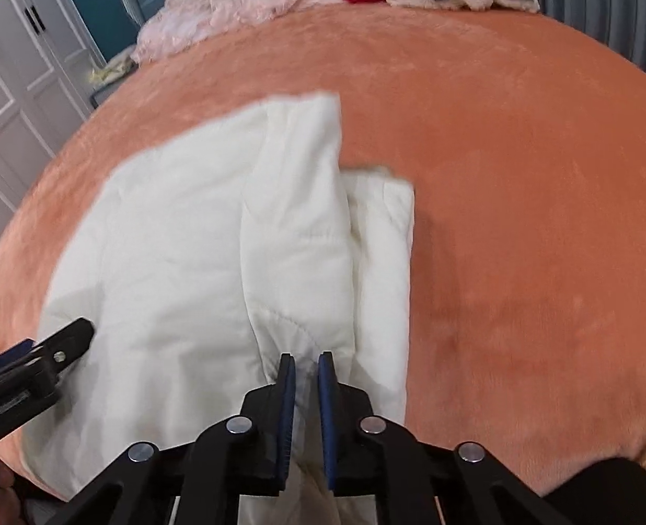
Camera distance of the point at [155, 484]?
Answer: 5.3 cm
Please tell me whether the point at [417, 291] or the garment at [212, 234] is farther from the camera.
Answer: The point at [417, 291]
Depth estimate for the point at [41, 230], please.
Answer: 41.8 cm
